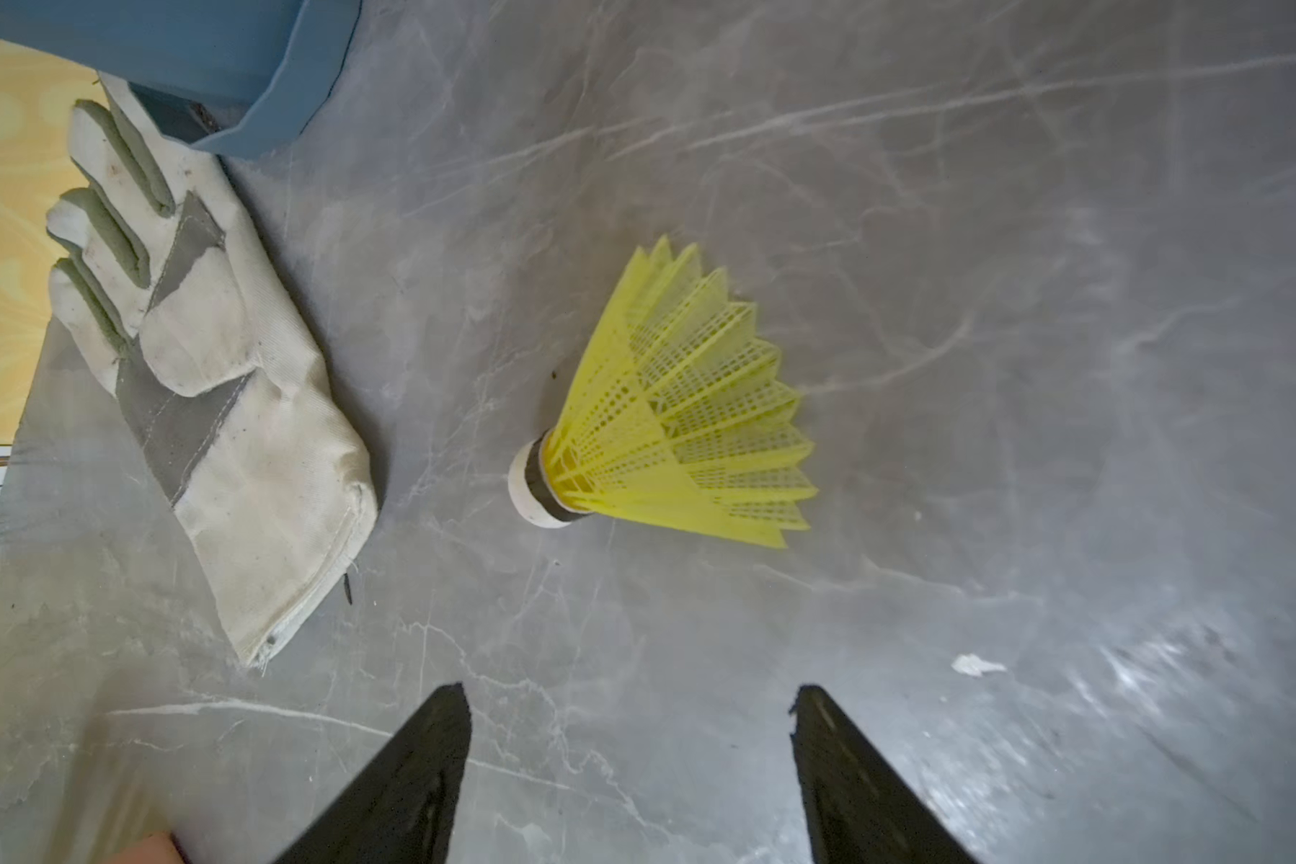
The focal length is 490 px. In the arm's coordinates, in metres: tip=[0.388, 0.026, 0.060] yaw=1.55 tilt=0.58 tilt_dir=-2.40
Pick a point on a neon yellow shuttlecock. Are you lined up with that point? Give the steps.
Neon yellow shuttlecock: pixel (698, 406)
Spot straight below the gripper: (697, 611)
Offset right in the image ≈ 0.002 m
Offset up in the image ≈ 0.056 m
Image right, in the arm's axes = (cos(yaw), sin(yaw)) = (cos(1.55), sin(1.55)) = (0.021, 1.000)
Image up, in the arm's axes = (-sin(yaw), cos(yaw)) = (-1.000, 0.021)
Move = offset right × image right + offset up × image up = 0.002 × (0.021, 1.000) + 0.056 × (-1.000, 0.021) = (-0.056, 0.003) m
New position = tip + move = (0.388, 0.026) + (-0.056, 0.003) = (0.332, 0.029) m
Distance to move = √((-0.056)² + 0.003²) = 0.056 m
Lined up (within 0.02 m)? 0.056 ≥ 0.02, so no
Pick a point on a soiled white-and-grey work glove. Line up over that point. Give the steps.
Soiled white-and-grey work glove: pixel (174, 308)
Spot straight below the gripper: (697, 611)
Offset right in the image ≈ -0.248 m
Offset up in the image ≈ 0.097 m
Image right, in the arm's axes = (cos(yaw), sin(yaw)) = (cos(1.55), sin(1.55)) = (0.021, 1.000)
Image up, in the arm's axes = (-sin(yaw), cos(yaw)) = (-1.000, 0.021)
Move = offset right × image right + offset up × image up = -0.248 × (0.021, 1.000) + 0.097 × (-1.000, 0.021) = (-0.102, -0.246) m
New position = tip + move = (0.388, 0.026) + (-0.102, -0.246) = (0.286, -0.220) m
Distance to move = √((-0.102)² + (-0.246)²) = 0.266 m
Already lined up (within 0.02 m)? 0.266 ≥ 0.02, so no
